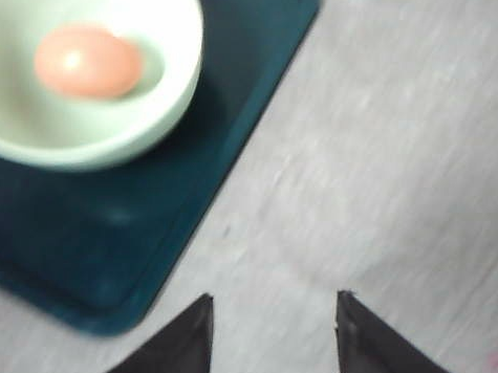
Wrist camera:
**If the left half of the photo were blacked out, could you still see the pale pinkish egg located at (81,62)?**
No

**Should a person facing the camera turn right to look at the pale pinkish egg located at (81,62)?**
Yes

